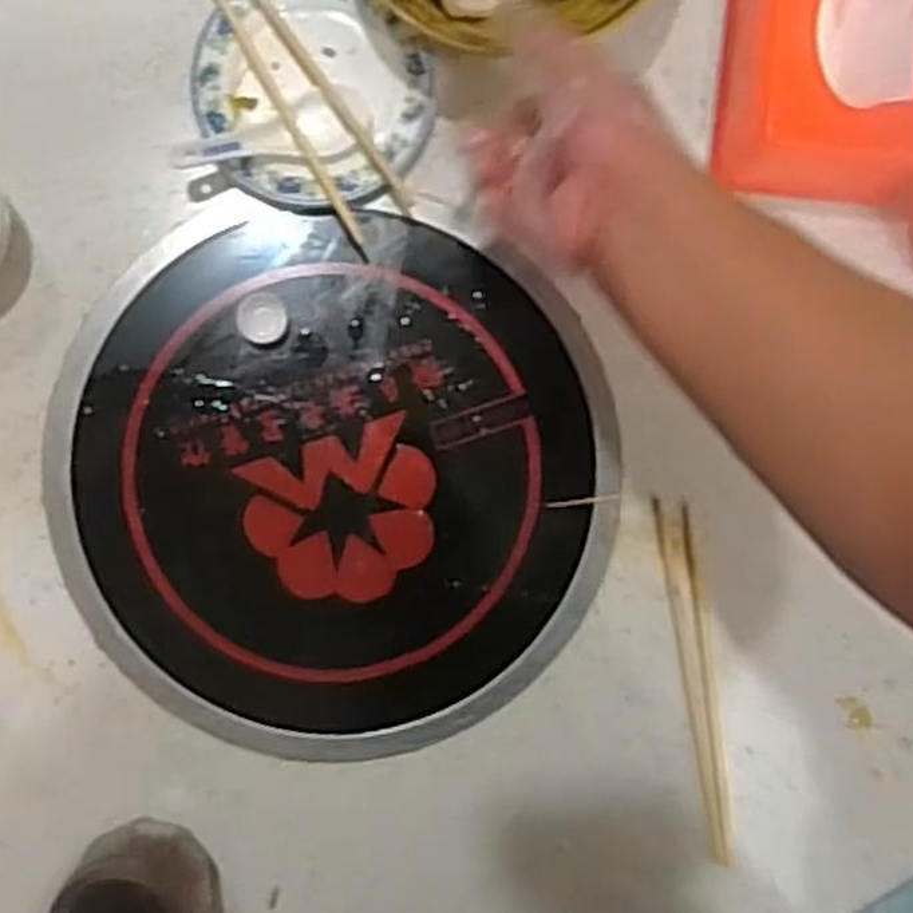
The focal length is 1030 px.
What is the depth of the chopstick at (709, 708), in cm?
66.0
